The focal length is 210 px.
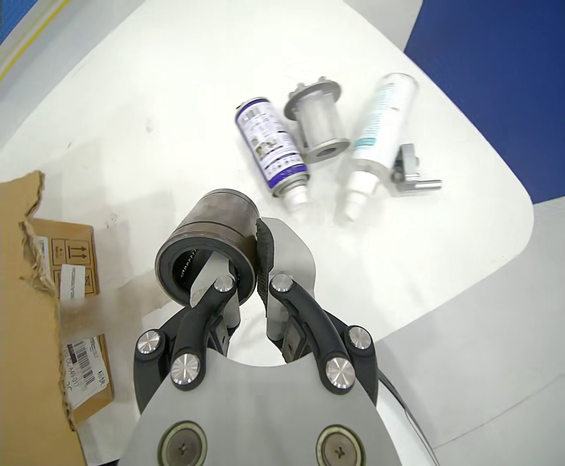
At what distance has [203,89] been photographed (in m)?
0.28

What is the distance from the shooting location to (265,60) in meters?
0.26

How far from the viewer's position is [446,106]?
0.20 m

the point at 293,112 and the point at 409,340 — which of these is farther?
the point at 409,340

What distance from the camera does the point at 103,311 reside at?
0.26m

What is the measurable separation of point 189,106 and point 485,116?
0.79 metres

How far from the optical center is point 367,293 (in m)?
0.20

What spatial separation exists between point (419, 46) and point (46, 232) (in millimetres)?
999

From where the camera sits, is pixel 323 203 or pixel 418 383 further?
pixel 418 383

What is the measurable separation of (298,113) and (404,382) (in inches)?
39.17

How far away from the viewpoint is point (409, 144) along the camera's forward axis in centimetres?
18.6

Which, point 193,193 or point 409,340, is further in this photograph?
point 409,340

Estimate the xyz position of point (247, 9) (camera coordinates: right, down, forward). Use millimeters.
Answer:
(-29, -302, 275)

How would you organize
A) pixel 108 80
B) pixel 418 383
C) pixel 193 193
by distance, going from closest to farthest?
1. pixel 193 193
2. pixel 108 80
3. pixel 418 383

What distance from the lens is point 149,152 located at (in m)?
0.29

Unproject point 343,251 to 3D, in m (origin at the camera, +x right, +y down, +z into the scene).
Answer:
(0.074, 0.024, 0.212)

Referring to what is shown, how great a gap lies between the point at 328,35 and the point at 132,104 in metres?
0.28

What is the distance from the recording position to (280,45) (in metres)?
0.26

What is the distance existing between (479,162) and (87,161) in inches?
19.43

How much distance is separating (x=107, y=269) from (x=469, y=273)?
1.336 feet

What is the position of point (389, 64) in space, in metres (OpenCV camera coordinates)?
(0.134, -0.181, 0.219)

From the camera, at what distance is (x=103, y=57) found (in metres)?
0.34

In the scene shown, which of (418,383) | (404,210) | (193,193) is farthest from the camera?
(418,383)
